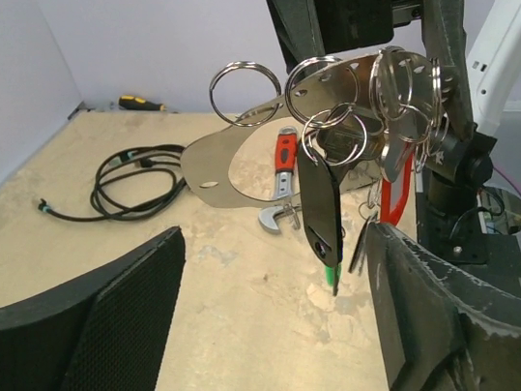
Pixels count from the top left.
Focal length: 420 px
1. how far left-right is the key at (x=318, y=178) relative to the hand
right: 1.3 cm
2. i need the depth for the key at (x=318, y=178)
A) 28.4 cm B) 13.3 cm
B
